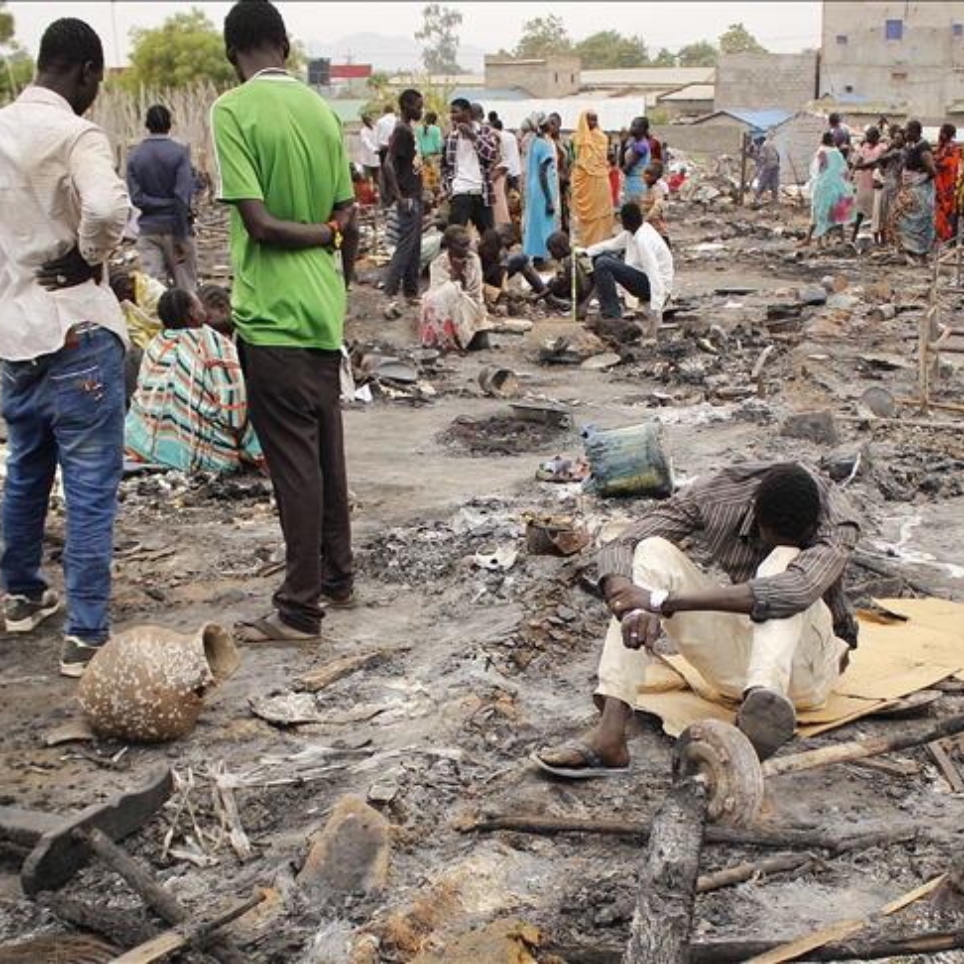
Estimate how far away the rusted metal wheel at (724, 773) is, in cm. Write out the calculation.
Opposite edges: (718, 719), (718, 826)
True size ~ 27.8 cm
Apparent size = 826 - 719 = 107 px
Focal length ~ 1220 px
Distance from the camera = focal length * true size / apparent size = 1220 * 27.8 / 107 = 317.0 cm
